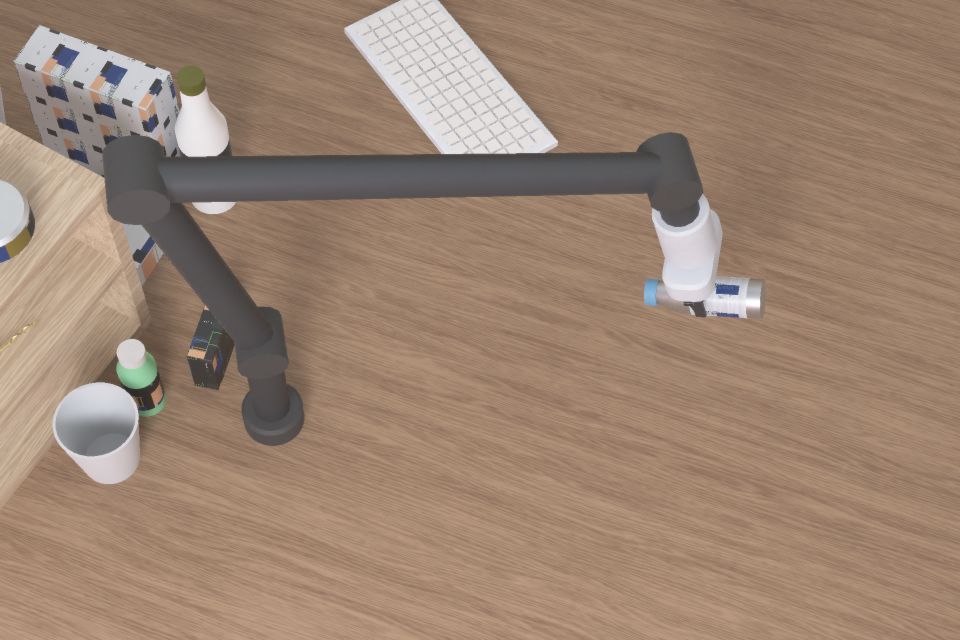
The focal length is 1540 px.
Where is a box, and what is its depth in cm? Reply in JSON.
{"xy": [93, 97], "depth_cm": 172.3}
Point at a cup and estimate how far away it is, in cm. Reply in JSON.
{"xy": [100, 431], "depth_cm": 172.7}
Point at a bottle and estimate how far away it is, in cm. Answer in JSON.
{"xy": [140, 377], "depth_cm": 167.8}
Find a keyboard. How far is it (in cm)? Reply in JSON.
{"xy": [447, 81], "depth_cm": 198.1}
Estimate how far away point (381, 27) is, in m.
2.02
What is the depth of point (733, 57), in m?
2.04
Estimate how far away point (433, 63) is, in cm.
199.8
